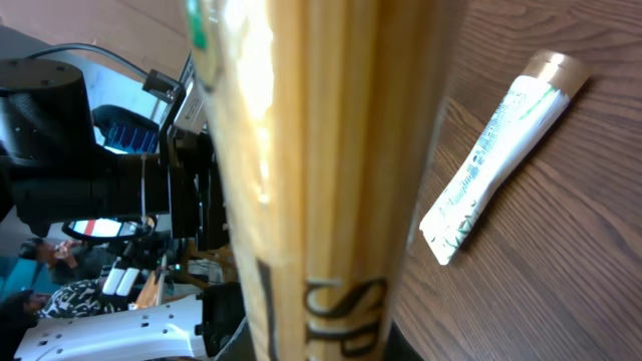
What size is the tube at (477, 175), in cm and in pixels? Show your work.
Actual span ≈ 20.7 cm
Endpoints: (427, 242), (568, 57)
Span in the image = sqrt((568 - 427)^2 + (242 - 57)^2) = 233 px
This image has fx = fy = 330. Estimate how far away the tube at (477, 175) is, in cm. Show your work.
Depth = focal length * actual span / span in the image = 330 * 20.7 / 233 = 29.3 cm
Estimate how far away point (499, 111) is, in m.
0.31
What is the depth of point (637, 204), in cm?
23.6
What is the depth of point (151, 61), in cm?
69.6
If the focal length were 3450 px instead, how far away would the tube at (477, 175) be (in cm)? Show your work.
Depth = focal length * actual span / span in the image = 3450 * 20.7 / 233 = 306.5 cm
